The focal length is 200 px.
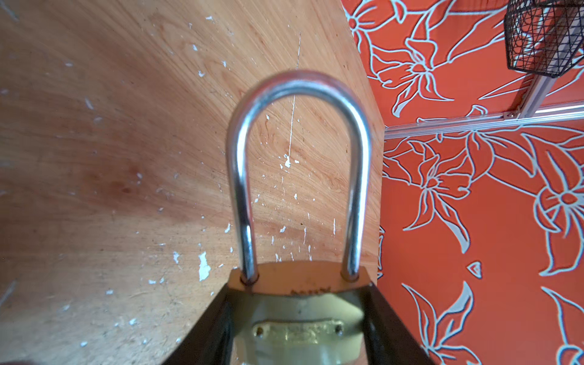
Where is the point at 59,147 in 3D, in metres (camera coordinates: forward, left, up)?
(0.100, 0.116, 0.013)

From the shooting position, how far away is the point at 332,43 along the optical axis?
38.1 cm

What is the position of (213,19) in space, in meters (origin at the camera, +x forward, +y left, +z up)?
(0.173, 0.070, 0.124)

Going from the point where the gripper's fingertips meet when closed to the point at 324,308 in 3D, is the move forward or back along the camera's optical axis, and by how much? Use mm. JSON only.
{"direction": "back", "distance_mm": 21}

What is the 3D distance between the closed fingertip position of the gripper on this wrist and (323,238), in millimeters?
252

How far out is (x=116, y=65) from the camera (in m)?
0.119

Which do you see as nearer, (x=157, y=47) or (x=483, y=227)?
(x=157, y=47)

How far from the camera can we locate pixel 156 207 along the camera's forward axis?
135mm

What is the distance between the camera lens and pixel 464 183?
2.192 ft

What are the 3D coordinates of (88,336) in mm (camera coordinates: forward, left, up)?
(107, 109, -79)

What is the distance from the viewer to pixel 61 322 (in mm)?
100

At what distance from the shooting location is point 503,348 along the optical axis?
1.699ft

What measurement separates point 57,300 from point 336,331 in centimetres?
13.2

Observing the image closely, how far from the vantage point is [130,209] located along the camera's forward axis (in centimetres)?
12.3

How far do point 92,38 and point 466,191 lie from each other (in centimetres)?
86.3

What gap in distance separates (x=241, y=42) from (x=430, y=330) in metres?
0.814

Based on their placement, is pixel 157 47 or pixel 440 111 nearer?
pixel 157 47

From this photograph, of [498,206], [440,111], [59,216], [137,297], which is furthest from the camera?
[440,111]

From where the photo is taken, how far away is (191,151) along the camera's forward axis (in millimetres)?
155

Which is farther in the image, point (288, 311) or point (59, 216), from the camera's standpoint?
point (59, 216)

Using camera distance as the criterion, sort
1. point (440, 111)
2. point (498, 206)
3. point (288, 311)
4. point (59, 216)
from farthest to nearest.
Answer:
point (440, 111) > point (498, 206) > point (59, 216) > point (288, 311)

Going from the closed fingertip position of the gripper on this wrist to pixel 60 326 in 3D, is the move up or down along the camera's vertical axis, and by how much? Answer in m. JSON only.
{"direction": "down", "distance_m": 0.018}

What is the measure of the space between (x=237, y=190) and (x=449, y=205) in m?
0.802

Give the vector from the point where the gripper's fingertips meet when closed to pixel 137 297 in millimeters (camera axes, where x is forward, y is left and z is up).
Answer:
(31, 97, -19)

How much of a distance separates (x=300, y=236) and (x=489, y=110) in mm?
772

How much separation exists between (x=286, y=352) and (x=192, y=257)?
0.110 meters

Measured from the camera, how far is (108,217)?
0.115 m
